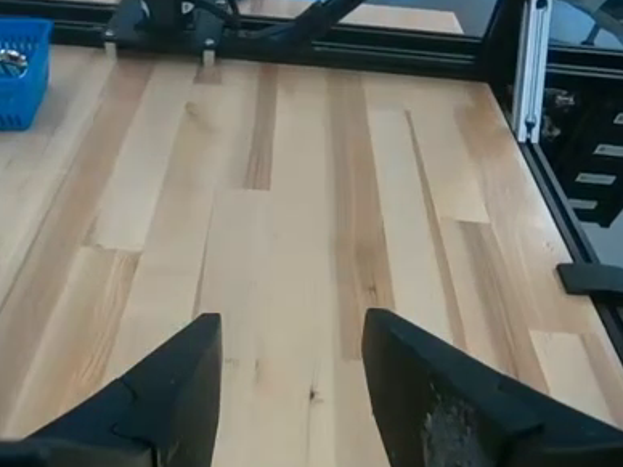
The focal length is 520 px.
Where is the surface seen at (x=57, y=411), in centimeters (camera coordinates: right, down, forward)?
(-14.0, 9.8, 26.9)

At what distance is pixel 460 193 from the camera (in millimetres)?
454

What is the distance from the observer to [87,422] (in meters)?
0.058

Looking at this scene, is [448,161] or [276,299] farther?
[448,161]

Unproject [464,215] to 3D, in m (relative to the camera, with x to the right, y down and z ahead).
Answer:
(0.121, -0.014, 0.435)

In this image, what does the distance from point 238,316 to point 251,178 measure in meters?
0.141

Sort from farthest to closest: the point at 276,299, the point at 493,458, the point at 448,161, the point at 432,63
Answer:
1. the point at 432,63
2. the point at 448,161
3. the point at 276,299
4. the point at 493,458

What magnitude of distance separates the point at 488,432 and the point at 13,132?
481 mm

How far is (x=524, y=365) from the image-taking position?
339 millimetres

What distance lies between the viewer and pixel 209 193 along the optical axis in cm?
41.2

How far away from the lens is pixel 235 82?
1.761 ft

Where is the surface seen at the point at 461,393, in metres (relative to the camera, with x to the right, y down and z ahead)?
(0.020, 0.021, 0.071)

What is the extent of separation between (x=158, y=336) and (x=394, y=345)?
252 millimetres

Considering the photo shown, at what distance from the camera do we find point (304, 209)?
0.413 m

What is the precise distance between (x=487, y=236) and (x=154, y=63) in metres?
0.378

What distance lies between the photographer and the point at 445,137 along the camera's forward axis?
513 mm

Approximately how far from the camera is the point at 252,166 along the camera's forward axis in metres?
0.443

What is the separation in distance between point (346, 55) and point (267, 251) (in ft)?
0.969

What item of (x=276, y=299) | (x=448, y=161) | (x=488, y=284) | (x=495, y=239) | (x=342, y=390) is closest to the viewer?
(x=342, y=390)

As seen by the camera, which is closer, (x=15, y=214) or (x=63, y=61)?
(x=15, y=214)

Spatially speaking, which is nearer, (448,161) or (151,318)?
(151,318)

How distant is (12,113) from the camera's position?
1.386 ft

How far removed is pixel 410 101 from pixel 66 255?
372mm
